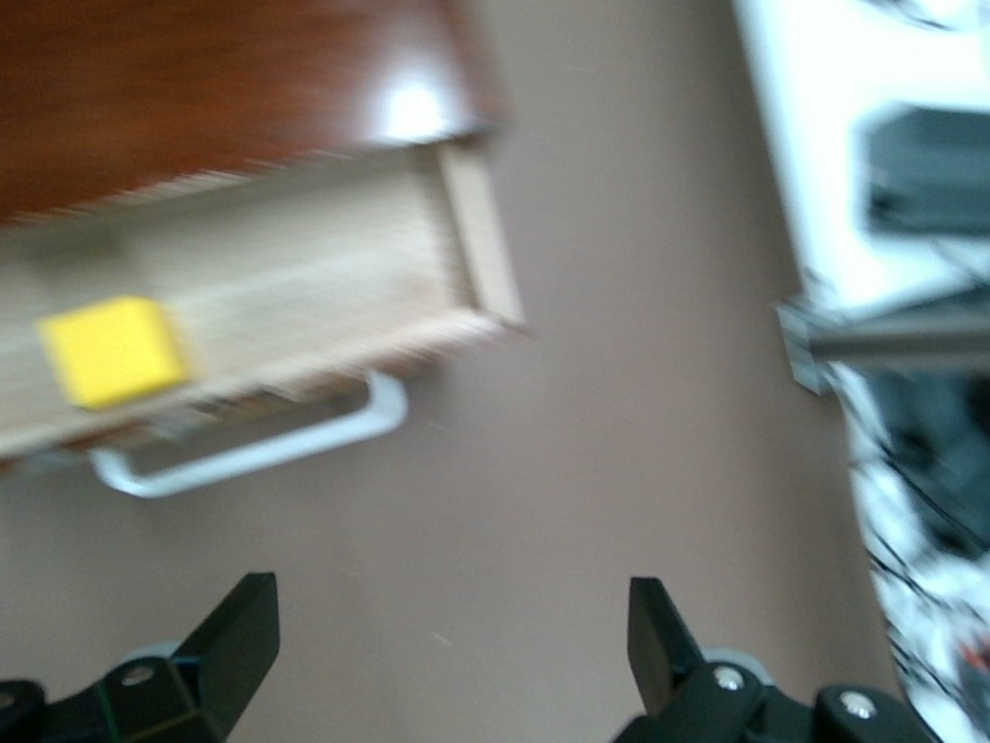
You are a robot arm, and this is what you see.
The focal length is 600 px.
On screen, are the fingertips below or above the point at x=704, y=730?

Above.

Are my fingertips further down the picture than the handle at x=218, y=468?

Yes.

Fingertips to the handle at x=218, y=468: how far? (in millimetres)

Approx. 381 millimetres.

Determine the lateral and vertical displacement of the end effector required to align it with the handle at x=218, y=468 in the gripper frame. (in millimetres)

211 millimetres to the left / 52 millimetres down.

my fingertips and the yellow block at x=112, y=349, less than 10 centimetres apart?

No.

